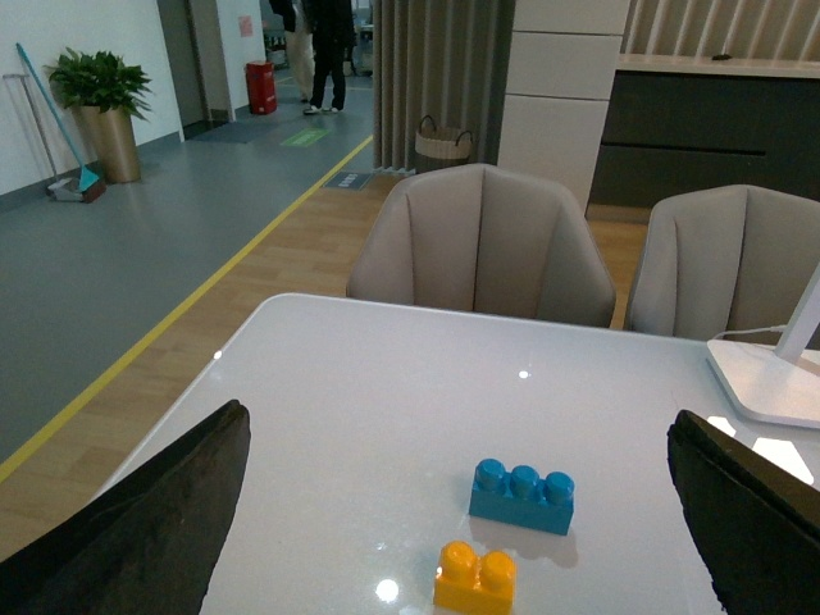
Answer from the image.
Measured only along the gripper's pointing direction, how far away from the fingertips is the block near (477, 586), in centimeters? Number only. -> 15.7
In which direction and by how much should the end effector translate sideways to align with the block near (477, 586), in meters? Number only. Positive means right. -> 0.044
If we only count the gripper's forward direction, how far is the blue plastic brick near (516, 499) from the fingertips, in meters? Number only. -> 0.242
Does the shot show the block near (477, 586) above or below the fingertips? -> below
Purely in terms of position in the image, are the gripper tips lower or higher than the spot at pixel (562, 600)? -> higher
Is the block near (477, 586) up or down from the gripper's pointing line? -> down
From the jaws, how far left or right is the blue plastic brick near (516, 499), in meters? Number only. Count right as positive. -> 0.090
